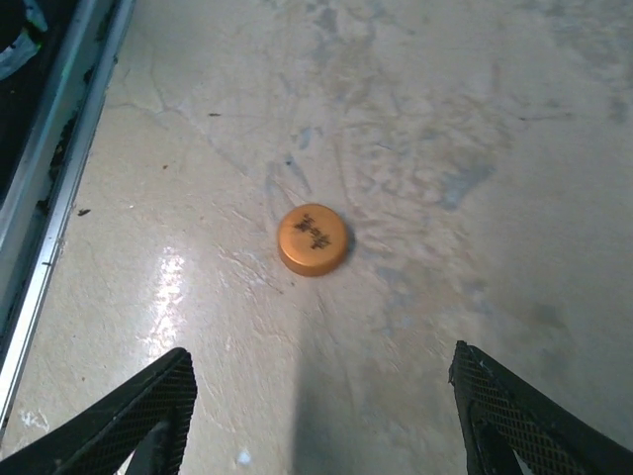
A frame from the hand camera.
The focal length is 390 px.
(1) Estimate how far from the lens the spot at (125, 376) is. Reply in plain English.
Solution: Around 151mm.
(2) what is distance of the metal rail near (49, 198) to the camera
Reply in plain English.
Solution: The depth is 190mm.
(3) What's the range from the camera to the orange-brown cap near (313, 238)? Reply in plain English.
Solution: It's roughly 162mm from the lens.
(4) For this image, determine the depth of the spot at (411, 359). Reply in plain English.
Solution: Estimated at 153mm.
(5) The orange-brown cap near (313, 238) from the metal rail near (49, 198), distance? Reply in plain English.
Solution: 135mm
